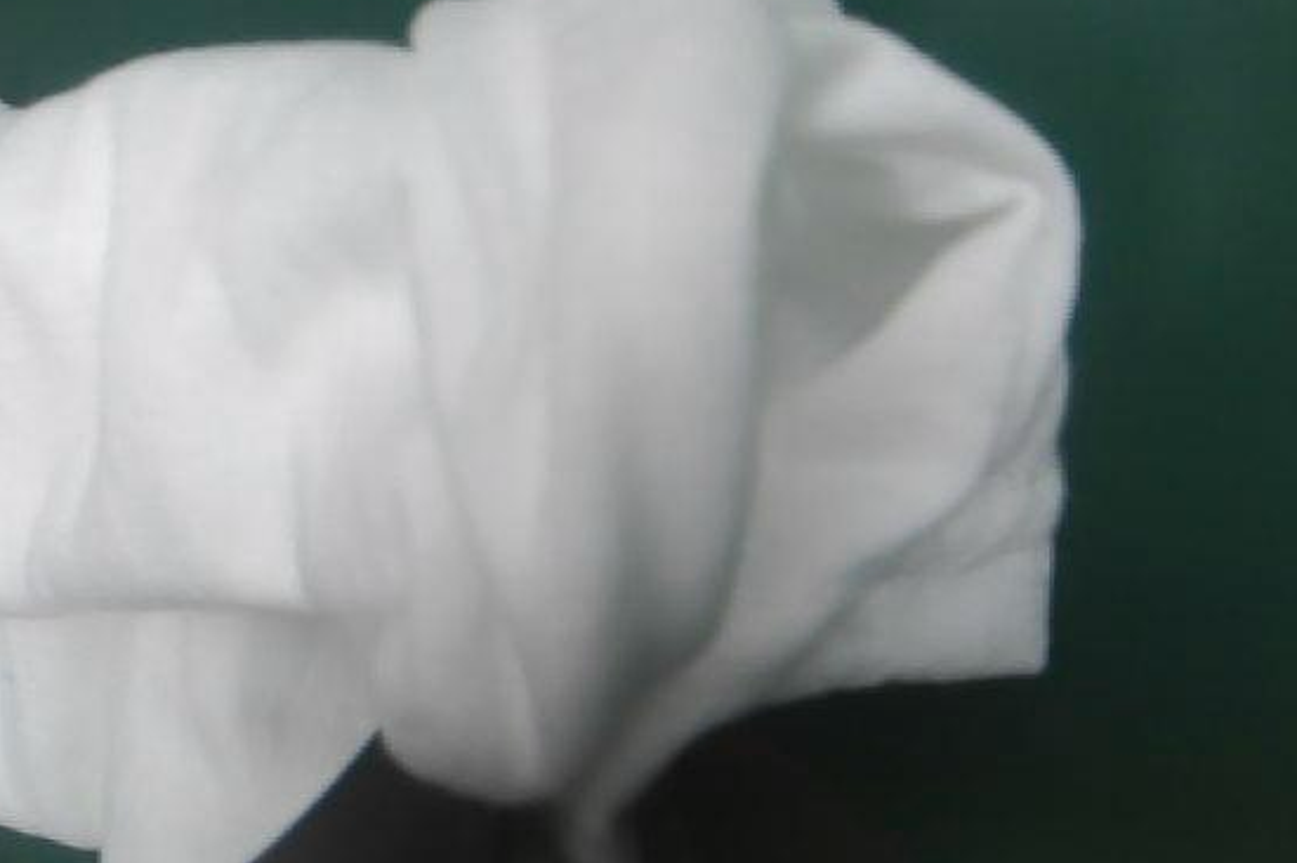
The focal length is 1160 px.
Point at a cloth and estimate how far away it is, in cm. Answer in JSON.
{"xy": [501, 321], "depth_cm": 9.3}
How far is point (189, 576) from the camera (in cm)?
11.6
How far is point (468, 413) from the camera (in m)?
0.093
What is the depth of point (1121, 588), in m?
0.105
